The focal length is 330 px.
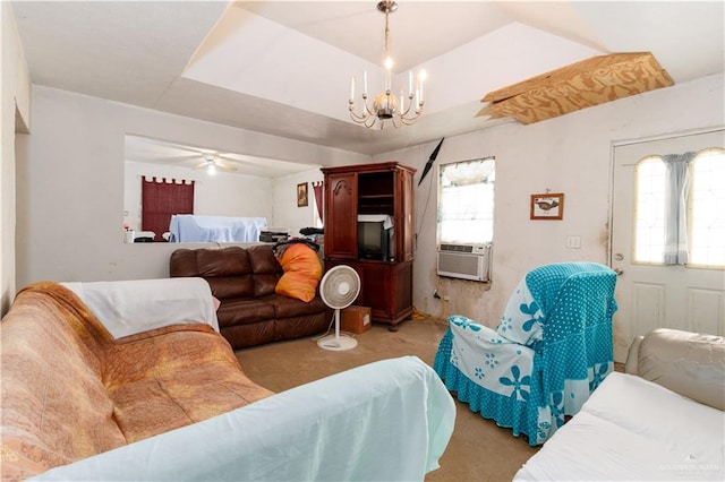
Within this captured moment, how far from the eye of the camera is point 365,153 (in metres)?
4.98

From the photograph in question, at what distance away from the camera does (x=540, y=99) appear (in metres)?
2.79

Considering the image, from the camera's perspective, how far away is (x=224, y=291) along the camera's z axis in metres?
3.45

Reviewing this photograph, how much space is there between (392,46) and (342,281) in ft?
7.14

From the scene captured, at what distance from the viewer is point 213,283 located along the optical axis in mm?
3432

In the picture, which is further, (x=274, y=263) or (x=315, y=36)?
(x=274, y=263)

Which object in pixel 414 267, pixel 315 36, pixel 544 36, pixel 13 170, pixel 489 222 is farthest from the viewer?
pixel 414 267

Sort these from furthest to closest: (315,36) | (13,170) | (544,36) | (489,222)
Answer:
(489,222), (315,36), (544,36), (13,170)

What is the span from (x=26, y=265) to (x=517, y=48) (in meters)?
4.29

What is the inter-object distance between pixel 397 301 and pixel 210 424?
11.0 feet

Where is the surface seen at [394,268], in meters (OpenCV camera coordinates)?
(0.37, 0.32, 3.80)

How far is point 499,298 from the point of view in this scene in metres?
3.66

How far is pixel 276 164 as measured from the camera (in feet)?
17.6

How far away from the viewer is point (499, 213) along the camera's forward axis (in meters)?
3.66

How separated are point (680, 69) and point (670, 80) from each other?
194 millimetres

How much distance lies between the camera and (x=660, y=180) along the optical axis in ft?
8.71

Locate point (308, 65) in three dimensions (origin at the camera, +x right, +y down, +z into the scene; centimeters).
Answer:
(-48, -157, 297)

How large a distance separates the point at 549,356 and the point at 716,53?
2.19m

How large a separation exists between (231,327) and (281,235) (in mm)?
1729

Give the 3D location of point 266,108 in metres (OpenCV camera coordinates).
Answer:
(-0.88, -1.23, 3.07)

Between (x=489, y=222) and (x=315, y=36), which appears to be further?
(x=489, y=222)

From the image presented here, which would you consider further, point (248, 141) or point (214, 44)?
point (248, 141)

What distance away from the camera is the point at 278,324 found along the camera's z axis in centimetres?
329
